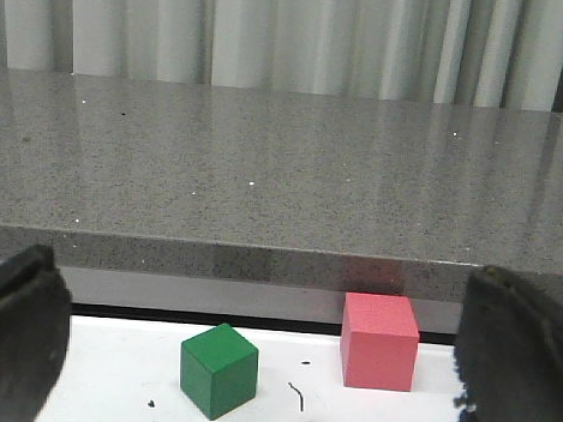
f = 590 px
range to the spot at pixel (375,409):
52.4 cm
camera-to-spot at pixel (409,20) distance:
110.9 cm
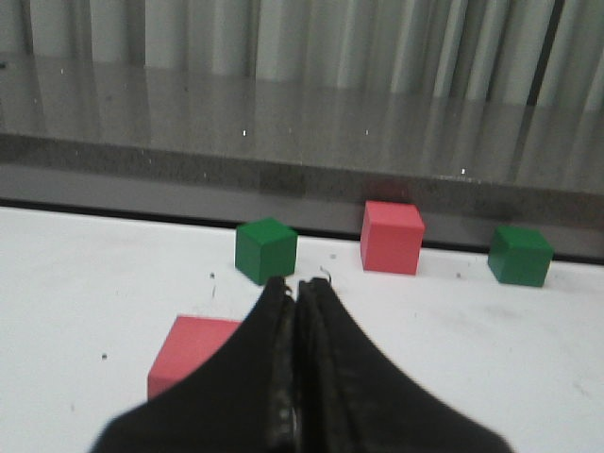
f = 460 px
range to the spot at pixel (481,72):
114.5 cm
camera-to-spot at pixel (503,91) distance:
116.8 cm
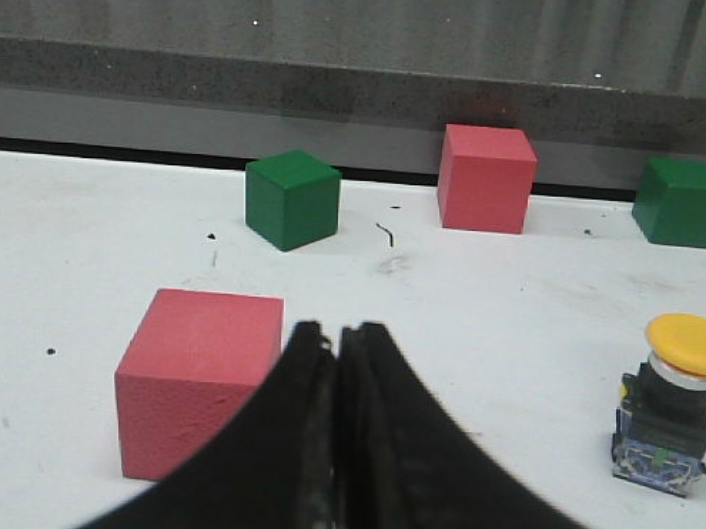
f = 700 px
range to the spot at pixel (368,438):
9.1 cm
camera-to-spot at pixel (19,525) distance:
28.5 cm
